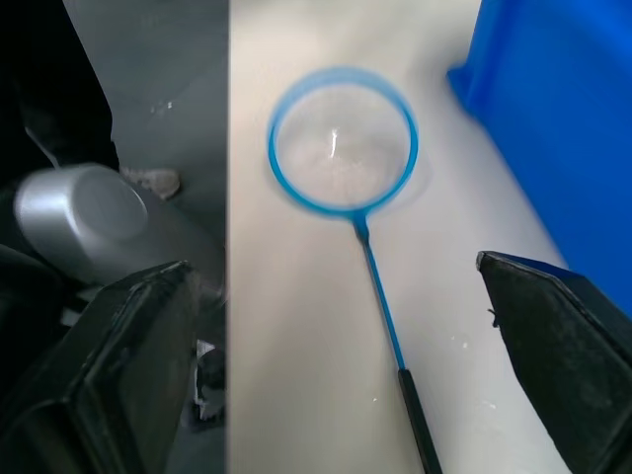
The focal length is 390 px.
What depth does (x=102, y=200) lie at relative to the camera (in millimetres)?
299

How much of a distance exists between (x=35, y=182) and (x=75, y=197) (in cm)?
3.9

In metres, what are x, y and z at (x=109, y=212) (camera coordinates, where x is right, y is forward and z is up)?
(-0.163, 0.303, 0.017)

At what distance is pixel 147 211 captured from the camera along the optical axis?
0.340m

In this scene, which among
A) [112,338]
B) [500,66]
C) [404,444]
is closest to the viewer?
[112,338]

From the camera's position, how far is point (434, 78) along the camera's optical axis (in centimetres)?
25.5

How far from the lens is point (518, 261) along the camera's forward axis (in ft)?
0.288

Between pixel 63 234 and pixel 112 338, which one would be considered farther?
pixel 63 234

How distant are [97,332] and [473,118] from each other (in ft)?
0.771

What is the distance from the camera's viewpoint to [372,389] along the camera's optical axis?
0.526 ft

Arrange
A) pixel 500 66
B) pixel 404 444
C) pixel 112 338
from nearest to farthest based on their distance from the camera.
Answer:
pixel 112 338 < pixel 404 444 < pixel 500 66

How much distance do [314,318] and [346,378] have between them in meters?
0.031

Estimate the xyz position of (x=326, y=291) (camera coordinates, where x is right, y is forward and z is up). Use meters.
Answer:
(0.005, 0.187, -0.028)

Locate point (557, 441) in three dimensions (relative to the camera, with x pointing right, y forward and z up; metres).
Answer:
(0.045, 0.072, -0.039)

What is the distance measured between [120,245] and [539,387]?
0.304 metres

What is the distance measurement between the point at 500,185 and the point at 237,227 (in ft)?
0.478

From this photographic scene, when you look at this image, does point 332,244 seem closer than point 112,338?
No

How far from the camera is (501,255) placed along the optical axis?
9.5cm

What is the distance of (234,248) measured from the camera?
0.670 ft

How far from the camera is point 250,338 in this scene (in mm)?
179

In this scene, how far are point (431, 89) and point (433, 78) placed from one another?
11 mm

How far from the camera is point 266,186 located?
0.224 metres

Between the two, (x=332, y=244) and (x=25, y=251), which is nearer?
(x=332, y=244)
